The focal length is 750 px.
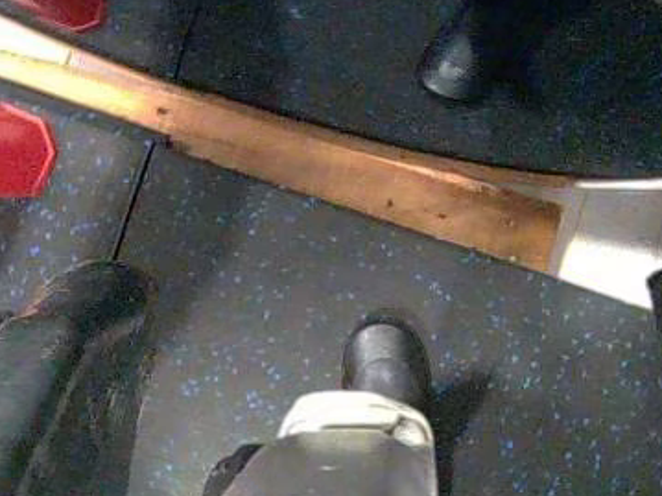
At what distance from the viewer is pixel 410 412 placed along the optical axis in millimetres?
319

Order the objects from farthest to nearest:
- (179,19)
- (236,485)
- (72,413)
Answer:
(179,19) > (236,485) > (72,413)

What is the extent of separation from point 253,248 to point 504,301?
0.21 m

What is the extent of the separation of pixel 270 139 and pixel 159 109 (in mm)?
112

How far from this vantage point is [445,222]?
27.52 inches

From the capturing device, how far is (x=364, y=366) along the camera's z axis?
0.58 metres

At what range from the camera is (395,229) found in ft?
2.05

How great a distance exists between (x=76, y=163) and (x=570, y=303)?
1.426ft

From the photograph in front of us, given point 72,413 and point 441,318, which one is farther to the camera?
point 441,318

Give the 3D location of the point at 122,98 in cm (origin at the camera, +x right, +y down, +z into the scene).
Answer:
(-20.0, -14.3, 70.8)

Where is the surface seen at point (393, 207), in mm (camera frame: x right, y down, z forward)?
(58, -38, 703)

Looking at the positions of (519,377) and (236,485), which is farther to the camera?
(519,377)

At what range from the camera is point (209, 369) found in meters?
0.63

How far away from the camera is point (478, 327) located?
2.036ft

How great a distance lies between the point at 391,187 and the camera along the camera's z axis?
70.2 cm

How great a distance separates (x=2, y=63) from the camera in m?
0.69

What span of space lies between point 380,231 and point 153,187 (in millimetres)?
198

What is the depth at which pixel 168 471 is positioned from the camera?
0.64 m

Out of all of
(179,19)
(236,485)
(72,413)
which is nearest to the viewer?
(72,413)

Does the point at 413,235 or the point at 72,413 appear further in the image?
the point at 413,235

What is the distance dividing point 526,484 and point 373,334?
0.18 m

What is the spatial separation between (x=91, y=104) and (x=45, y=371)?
0.68 meters

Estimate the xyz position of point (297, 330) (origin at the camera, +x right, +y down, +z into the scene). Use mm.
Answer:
(-28, 70, 630)
